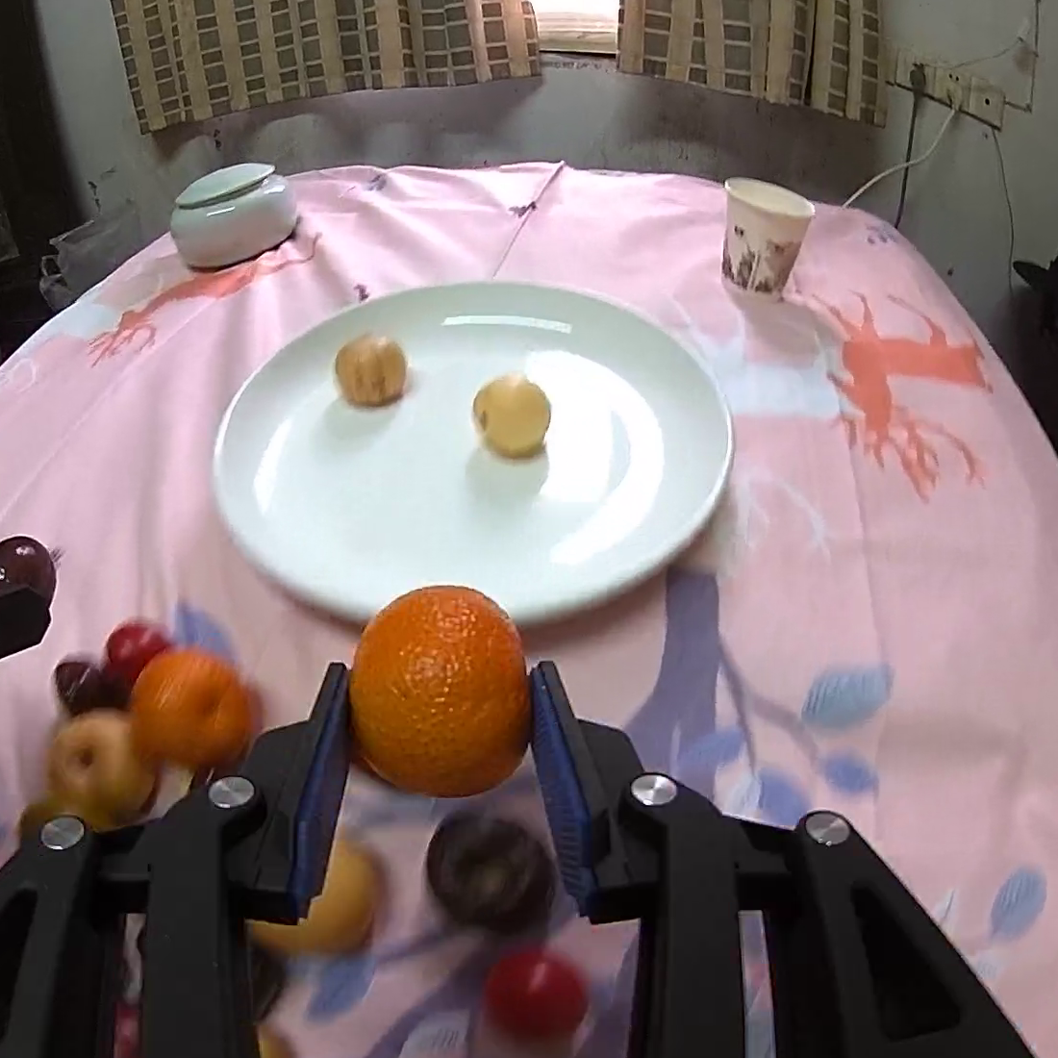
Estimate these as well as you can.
If you numbered the paper cup at (766, 216) and the bright orange dimpled tangerine at (440, 672) from left to right, which would get number 1: the bright orange dimpled tangerine at (440, 672) or the paper cup at (766, 216)?
The bright orange dimpled tangerine.

In which direction, rightward or leftward from the camera, would a sideways sweep of the paper cup at (766, 216) bring it into contact with the bright orange dimpled tangerine at (440, 672)?
Leftward.

In a depth map where nearer surfaces are rendered brighter, which of the paper cup at (766, 216) or the small red tomato at (536, 994) would appear darker?
The paper cup.

If both were the same real size, which would look smaller in the photo: the paper cup at (766, 216) or the small red tomato at (536, 994)?
The paper cup.

